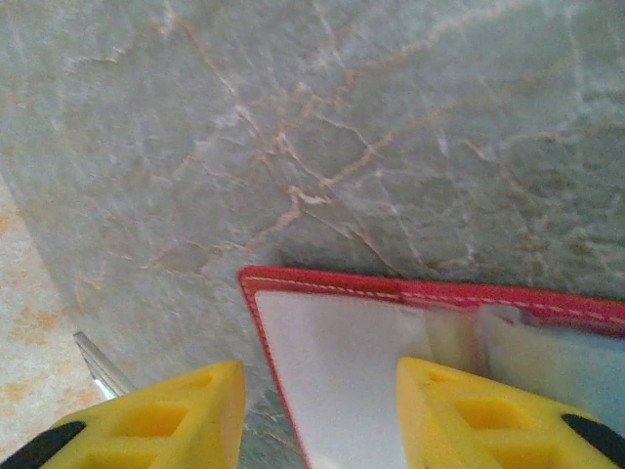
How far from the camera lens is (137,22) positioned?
0.410 ft

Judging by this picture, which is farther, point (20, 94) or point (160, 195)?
point (20, 94)

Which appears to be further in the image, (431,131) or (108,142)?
(108,142)

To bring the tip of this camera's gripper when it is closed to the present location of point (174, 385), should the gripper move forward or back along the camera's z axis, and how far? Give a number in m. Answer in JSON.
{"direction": "back", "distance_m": 0.017}

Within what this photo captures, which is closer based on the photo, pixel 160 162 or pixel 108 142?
pixel 160 162

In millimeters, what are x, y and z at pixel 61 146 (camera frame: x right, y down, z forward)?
(-156, -52, 231)

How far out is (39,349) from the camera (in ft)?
1.62

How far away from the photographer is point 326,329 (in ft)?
0.38

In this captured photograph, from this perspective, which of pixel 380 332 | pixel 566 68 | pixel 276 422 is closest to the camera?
pixel 566 68

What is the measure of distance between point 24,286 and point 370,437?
19.97 inches

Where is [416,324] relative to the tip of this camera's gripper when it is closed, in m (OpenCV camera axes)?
(0.024, -0.013, -0.001)

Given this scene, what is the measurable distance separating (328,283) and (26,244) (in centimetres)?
49.4

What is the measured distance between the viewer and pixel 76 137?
206 millimetres

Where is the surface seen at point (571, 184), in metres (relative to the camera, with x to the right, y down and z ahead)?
(0.042, -0.008, 0.062)

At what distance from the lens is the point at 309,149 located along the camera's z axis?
0.317 ft

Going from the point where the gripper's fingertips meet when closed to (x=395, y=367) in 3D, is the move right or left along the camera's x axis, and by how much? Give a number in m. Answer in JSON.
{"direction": "right", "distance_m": 0.021}

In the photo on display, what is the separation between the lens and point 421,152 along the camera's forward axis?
0.252 feet

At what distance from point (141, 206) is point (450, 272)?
0.15 m

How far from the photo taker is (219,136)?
120mm

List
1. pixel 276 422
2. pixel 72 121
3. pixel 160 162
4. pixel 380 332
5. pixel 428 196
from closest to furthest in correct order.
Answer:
pixel 428 196 → pixel 380 332 → pixel 160 162 → pixel 276 422 → pixel 72 121

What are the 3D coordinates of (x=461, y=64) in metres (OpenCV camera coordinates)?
(0.025, -0.029, 0.065)

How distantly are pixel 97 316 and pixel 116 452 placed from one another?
0.35 meters

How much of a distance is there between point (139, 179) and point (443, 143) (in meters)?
0.15

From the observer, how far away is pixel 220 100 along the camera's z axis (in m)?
0.11

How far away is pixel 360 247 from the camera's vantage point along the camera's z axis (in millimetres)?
98

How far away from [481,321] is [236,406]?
5.7 centimetres

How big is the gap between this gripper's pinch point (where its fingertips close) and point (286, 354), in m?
0.04
